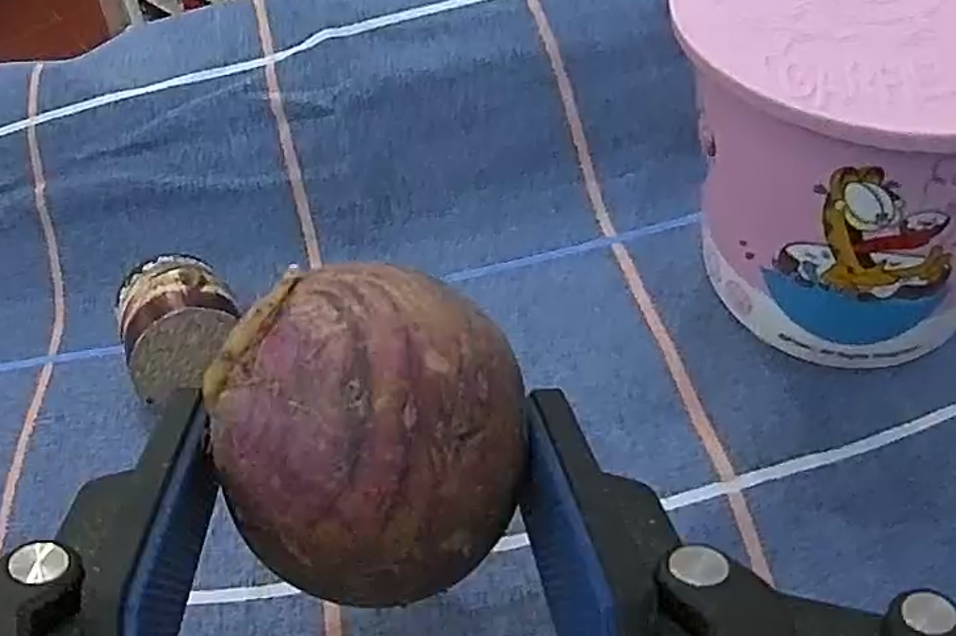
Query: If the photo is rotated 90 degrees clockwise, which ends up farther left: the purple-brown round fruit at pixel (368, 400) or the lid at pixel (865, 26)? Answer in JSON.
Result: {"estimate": "the purple-brown round fruit"}
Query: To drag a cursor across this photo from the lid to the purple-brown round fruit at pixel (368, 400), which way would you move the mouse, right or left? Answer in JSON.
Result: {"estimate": "left"}
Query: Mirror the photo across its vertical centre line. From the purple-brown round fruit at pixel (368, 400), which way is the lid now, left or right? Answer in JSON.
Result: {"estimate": "left"}
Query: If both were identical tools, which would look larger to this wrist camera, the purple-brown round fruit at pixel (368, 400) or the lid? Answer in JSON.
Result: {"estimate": "the purple-brown round fruit"}
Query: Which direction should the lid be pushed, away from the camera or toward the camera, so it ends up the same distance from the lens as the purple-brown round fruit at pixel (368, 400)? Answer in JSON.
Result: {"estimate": "toward the camera"}
